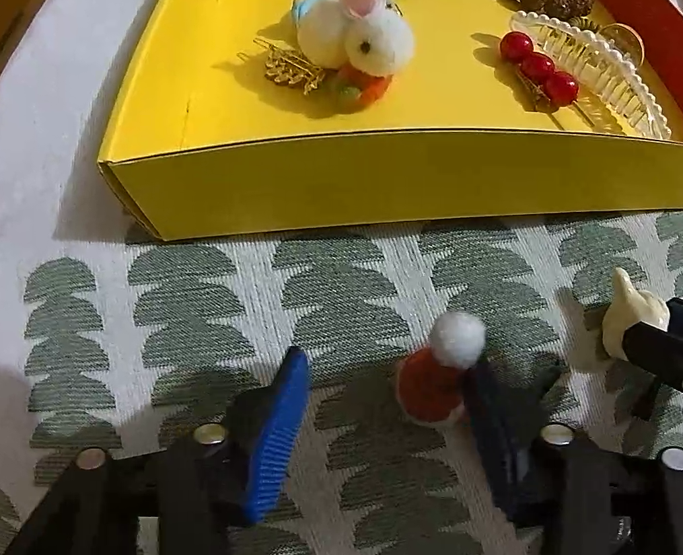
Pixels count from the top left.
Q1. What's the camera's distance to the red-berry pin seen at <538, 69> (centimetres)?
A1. It's about 18.0 cm away.

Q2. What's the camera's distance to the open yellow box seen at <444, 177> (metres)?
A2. Around 0.139 m.

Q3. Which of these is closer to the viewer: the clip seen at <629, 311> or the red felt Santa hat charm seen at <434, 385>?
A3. The red felt Santa hat charm is nearer the lens.

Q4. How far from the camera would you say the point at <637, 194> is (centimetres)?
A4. I'd say 15.6 cm.

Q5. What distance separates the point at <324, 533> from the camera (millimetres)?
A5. 136 mm or so.

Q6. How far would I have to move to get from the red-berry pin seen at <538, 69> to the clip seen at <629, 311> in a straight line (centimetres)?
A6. Around 13.1 cm, point to point.

